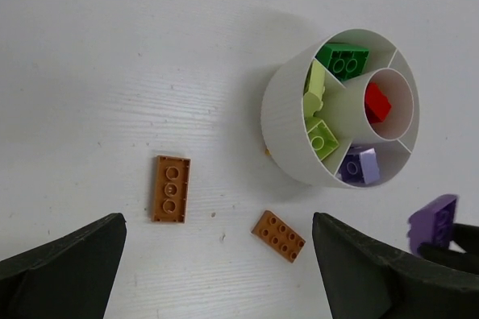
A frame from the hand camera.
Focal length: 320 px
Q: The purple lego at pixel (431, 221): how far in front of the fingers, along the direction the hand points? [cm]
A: 5.2 cm.
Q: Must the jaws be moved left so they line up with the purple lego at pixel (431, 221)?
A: No.
